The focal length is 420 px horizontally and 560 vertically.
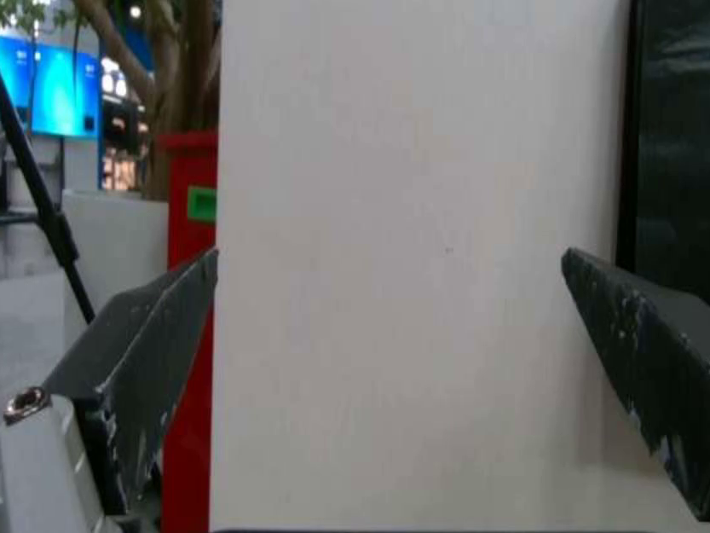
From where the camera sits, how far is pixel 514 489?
1.457 feet

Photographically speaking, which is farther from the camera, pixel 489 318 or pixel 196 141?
pixel 196 141

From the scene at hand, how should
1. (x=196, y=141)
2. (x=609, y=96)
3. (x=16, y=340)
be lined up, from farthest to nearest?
(x=16, y=340) → (x=196, y=141) → (x=609, y=96)

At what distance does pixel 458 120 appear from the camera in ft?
1.38

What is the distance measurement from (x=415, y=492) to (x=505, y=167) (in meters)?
0.28

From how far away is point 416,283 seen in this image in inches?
17.53

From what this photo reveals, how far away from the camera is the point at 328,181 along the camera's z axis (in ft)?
1.49

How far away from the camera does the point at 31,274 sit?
2545 mm

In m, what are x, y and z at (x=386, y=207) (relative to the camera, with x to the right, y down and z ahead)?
(0.034, -0.047, 0.444)

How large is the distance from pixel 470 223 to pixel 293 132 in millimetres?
204

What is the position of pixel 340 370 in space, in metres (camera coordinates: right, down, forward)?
(-0.016, 0.088, 0.473)

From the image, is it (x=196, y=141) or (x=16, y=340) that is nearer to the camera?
(x=196, y=141)

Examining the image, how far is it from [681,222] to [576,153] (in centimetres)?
9.6

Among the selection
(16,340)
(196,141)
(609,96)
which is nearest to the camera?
(609,96)

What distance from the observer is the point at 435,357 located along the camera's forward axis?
44.8 cm

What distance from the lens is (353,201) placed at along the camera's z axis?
1.482ft

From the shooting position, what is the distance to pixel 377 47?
1.413ft

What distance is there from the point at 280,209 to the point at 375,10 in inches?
7.45

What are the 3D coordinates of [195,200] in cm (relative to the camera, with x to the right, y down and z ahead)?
(-24.9, -7.7, 64.6)

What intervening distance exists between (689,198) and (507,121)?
157mm

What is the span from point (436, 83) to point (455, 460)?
300mm

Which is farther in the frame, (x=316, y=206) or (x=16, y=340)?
(x=16, y=340)

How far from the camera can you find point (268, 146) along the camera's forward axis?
1.533ft
